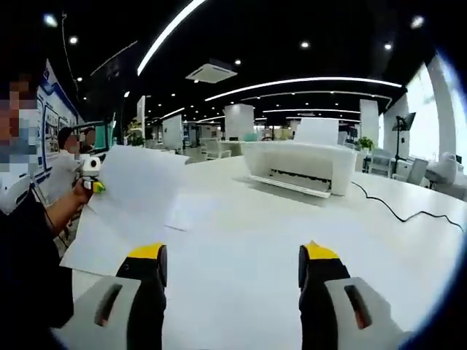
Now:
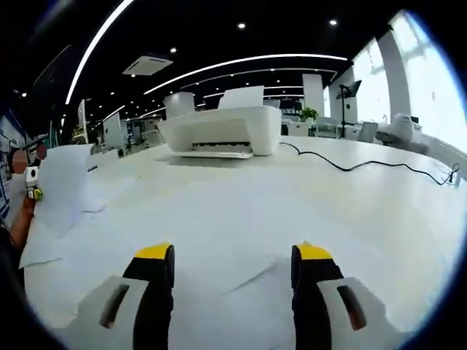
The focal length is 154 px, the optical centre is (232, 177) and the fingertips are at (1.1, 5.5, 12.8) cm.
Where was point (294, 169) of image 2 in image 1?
[366, 216]
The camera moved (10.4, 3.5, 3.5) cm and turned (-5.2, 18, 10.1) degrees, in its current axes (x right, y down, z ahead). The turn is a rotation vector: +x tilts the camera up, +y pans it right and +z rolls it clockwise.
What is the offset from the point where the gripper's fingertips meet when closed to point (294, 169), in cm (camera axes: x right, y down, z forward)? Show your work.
Match in image 1: (366, 216)
Lens distortion: too large to triangulate
Depth by eye ≈ 32.6 cm
Right of the camera ≈ 13.8 cm
Down from the camera ≈ -1.8 cm
Offset = (right, down, depth) - fingertips = (13.8, -1.8, 32.6) - (1.1, 5.5, 12.8) = (12.7, -7.3, 19.8) cm
Between the fingers? no
